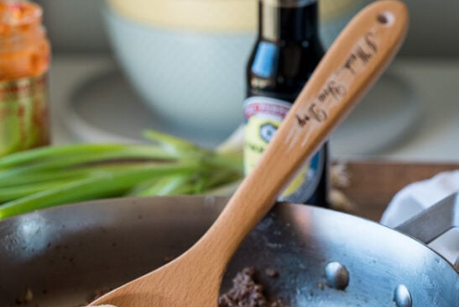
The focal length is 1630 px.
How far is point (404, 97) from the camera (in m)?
1.513
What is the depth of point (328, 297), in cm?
89.9
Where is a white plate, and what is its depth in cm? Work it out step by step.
Location: (132, 116)
Edges: (69, 111), (416, 121)
Size in the image = √((416 − 69)² + (121 − 111)²) = 347 px
Real size ≈ 31.2 cm
Distance from the camera = focal length × real size ÷ size in the image = 1630 × 31.2 ÷ 347 = 146.6 cm
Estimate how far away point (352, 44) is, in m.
0.874
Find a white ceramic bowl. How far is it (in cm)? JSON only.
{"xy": [206, 18], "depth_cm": 130.5}
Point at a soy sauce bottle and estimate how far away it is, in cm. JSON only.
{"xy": [284, 47], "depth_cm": 96.4}
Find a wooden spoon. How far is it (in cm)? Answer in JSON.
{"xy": [254, 196], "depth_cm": 87.7}
